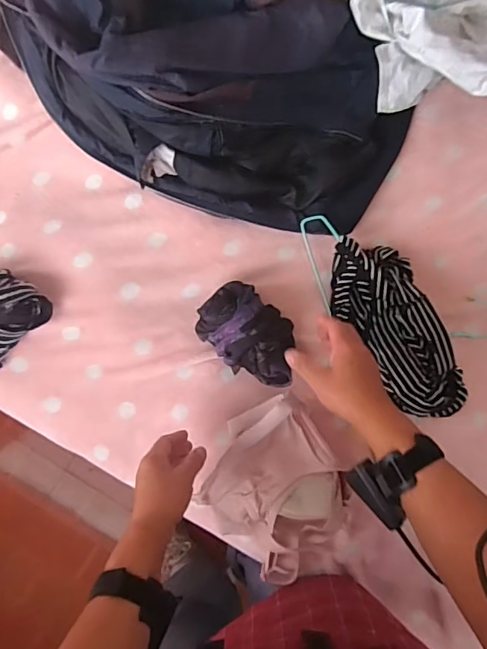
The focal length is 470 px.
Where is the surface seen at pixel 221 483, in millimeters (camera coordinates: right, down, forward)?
(-28, 210, 634)

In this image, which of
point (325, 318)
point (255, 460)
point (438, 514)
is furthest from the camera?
point (255, 460)

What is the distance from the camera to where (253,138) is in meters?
0.597

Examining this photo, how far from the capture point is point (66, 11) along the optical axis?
21.95 inches

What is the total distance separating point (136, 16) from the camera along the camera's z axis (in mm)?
560

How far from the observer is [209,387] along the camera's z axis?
65.7 cm

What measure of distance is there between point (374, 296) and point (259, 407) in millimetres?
212

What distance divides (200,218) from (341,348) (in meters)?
0.276

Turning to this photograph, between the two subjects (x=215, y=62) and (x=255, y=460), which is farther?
(x=255, y=460)

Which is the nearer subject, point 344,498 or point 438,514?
point 438,514

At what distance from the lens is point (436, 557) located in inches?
16.50

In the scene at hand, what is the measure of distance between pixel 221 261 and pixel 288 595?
0.455m

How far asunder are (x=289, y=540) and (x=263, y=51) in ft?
2.107

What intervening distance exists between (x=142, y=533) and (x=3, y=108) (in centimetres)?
60.0

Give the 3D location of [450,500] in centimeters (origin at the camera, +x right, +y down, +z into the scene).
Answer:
(18.9, 15.9, 43.0)

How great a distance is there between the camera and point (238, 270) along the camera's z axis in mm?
655

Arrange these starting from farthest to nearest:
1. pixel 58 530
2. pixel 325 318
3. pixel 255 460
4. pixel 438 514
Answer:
pixel 58 530
pixel 255 460
pixel 325 318
pixel 438 514

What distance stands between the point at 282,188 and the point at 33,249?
1.136 ft

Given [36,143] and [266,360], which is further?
[36,143]

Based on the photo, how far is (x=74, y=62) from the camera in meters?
0.533

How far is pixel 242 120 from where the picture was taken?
0.583 meters

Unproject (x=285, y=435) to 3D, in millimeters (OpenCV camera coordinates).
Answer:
(53, 140, 600)

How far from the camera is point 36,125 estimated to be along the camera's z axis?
2.170 ft
